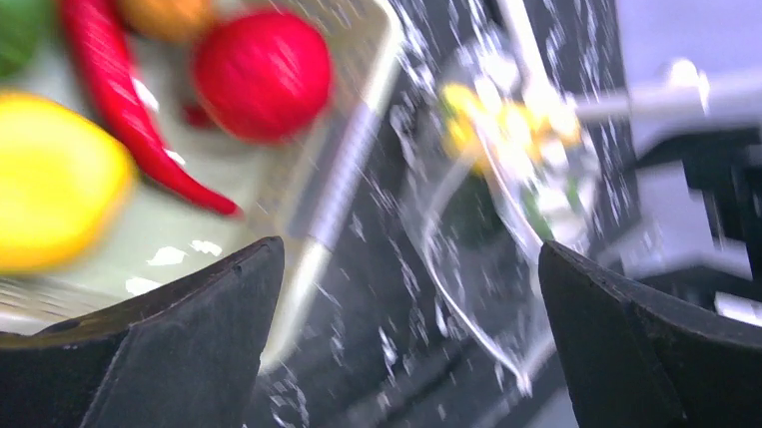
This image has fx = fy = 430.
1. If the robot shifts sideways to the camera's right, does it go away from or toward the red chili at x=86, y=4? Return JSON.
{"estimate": "away from"}
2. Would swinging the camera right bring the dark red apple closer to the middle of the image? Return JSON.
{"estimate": "no"}
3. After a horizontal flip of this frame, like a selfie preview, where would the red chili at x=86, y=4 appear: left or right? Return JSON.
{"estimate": "right"}
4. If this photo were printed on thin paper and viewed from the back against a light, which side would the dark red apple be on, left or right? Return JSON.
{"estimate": "right"}
